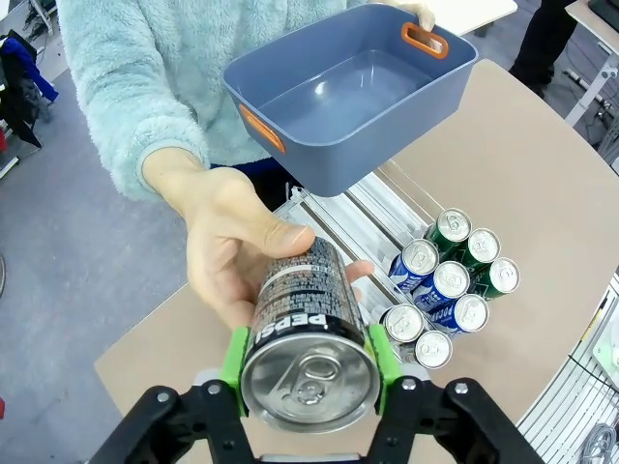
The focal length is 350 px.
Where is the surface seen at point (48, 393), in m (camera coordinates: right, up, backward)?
(-1.369, -0.831, -1.308)

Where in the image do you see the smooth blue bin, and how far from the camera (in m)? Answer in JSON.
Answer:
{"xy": [352, 92], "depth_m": 0.466}

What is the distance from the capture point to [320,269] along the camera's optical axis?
0.15 meters

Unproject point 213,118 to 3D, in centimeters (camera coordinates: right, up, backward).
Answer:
(-15.7, 18.7, -52.5)

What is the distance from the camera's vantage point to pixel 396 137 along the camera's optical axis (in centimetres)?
36.9

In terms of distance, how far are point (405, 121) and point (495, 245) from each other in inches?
9.34

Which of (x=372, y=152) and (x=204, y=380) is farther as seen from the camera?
(x=372, y=152)

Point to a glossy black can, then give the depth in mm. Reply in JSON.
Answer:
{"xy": [307, 334], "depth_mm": 108}

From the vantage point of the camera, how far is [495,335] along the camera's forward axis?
1.790ft

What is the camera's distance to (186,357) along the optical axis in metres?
0.56

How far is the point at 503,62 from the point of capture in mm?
1989

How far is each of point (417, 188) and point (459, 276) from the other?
25.1 centimetres

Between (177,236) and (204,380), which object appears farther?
(177,236)

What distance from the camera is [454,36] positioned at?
381 mm

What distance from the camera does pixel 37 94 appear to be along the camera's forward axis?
180.5cm

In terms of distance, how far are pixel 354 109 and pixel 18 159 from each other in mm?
2599

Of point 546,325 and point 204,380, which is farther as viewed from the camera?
point 546,325

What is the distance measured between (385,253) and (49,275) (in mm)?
1862

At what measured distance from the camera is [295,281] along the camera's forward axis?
143 mm
